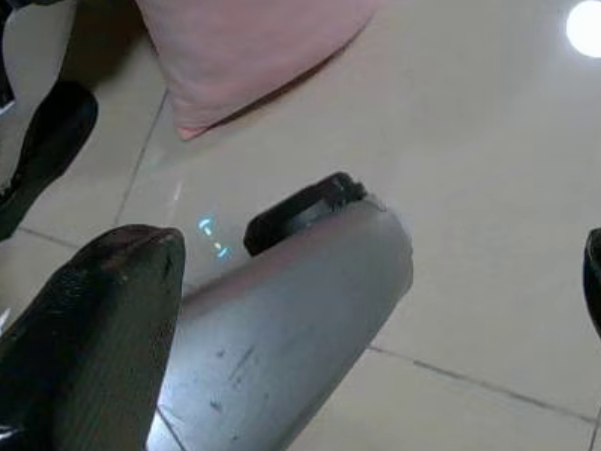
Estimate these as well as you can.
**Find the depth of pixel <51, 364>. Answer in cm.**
Roughly 6.5 cm.

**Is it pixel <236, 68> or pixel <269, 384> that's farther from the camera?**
Pixel <236, 68>.

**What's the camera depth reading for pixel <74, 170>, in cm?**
Roughly 65.4 cm.

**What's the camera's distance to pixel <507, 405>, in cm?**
Roughly 64.9 cm.

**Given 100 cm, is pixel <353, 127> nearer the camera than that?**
Yes.

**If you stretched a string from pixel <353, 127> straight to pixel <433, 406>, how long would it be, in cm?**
Roughly 30.8 cm.

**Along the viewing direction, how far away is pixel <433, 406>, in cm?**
Roughly 64.7 cm.

